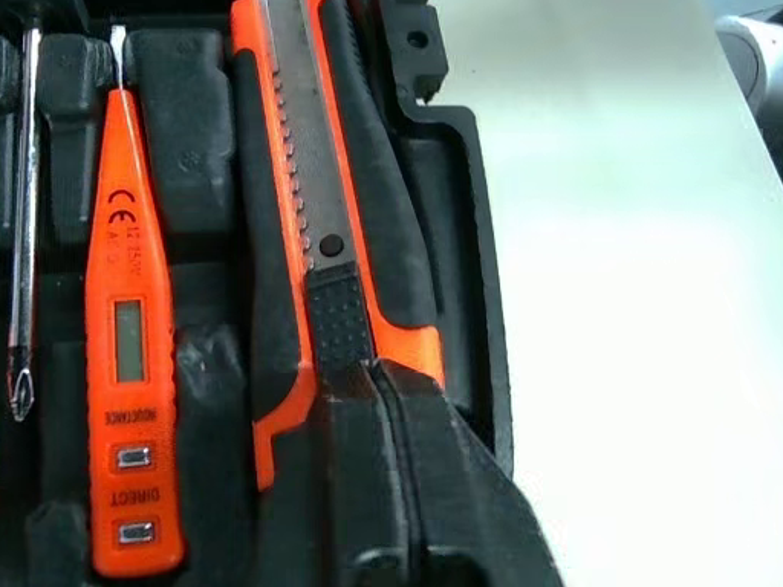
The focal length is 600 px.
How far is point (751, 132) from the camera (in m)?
0.160
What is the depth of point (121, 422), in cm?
11.2
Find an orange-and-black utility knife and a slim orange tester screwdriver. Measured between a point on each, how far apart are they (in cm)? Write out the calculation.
Orange-and-black utility knife: at (323, 211), depth ≈ 12.0 cm
Slim orange tester screwdriver: at (129, 317), depth ≈ 11.7 cm
Offset across the image ≈ 4.3 cm
Depth offset = 12.0 - 11.7 = 0.3 cm
Straight-line distance = √(offset across the image² + depth offset²) = √(4.3² + 0.3²) = 4.3 cm
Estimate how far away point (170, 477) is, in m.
0.111
